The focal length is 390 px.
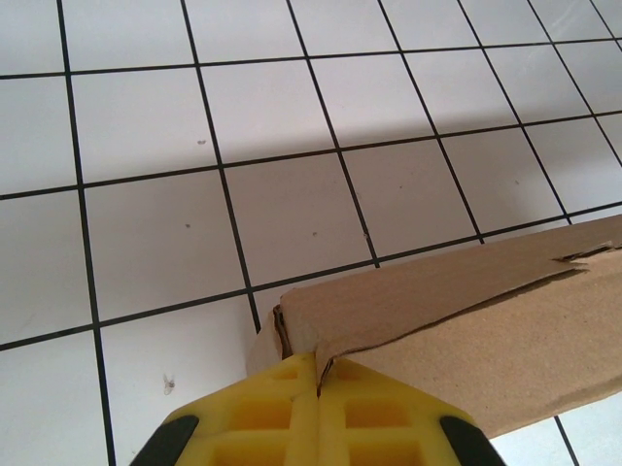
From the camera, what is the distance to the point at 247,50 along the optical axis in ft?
1.123

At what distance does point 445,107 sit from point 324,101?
12.2cm

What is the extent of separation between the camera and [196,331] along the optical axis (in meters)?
0.255

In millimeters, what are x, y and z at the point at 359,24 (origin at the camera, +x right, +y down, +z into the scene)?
(50, -211, 382)

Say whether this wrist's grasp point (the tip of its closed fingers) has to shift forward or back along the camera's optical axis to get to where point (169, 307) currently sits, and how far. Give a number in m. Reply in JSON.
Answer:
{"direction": "forward", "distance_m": 0.162}

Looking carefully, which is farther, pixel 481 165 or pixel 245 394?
pixel 481 165

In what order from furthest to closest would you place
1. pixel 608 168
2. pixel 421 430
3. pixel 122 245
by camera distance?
pixel 608 168 → pixel 122 245 → pixel 421 430

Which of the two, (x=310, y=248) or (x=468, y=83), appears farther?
(x=468, y=83)

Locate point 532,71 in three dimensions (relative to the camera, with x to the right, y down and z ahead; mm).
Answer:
(242, -178, 413)

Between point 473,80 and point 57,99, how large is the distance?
0.377 m

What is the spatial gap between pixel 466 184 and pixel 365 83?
0.131 m

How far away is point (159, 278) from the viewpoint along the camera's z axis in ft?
0.857

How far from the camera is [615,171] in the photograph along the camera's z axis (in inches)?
15.25

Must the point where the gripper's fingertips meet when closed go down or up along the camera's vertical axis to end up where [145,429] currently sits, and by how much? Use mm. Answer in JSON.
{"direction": "down", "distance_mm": 83}

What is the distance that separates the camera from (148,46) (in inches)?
12.69

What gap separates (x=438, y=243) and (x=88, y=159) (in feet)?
0.909

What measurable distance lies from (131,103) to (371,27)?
9.58 inches

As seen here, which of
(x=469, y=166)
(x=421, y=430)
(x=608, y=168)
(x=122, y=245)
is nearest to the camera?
(x=421, y=430)

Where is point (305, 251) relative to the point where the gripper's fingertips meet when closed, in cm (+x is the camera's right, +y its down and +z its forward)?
(-0.4, -2.2, 19.6)

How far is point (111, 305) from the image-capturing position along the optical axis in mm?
249

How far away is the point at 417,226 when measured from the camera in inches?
12.48

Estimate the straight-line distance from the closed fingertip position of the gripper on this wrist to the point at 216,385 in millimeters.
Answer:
175

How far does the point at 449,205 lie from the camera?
0.331m

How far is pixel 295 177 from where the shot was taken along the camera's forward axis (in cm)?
30.9

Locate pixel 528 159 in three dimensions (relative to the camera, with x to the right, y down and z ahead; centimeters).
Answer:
(21.1, -7.3, 36.8)

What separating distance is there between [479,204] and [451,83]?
0.432 ft

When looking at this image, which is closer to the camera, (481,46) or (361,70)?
(361,70)
